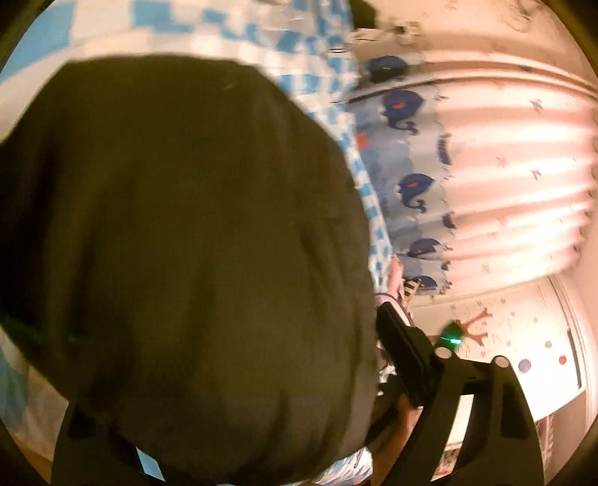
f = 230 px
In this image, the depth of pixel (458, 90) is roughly 27.6 inches.
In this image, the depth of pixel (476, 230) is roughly 45.0 inches.
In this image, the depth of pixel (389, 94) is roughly 32.5 inches.
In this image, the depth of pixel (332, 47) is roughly 18.9 inches.
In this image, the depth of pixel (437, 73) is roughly 26.5 inches.
